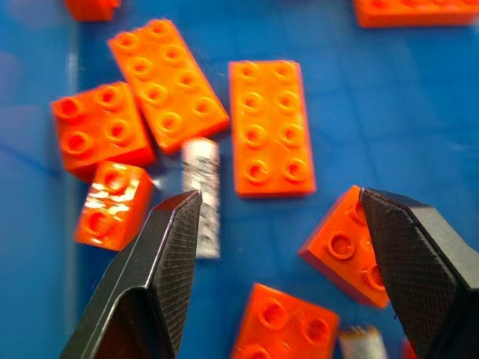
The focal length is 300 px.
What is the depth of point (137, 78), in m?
0.13
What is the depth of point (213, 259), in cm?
11.9
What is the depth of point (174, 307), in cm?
6.9
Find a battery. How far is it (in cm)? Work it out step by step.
Pixel: (200, 151)
Endpoints: (200, 138), (203, 257)
Size in pixels = sqrt((203 - 200)^2 + (257 - 138)^2) = 119 px
Actual size ≈ 4.9 cm
Distance = focal length * actual size / size in pixels = 300 * 4.9 / 119 = 12.4 cm
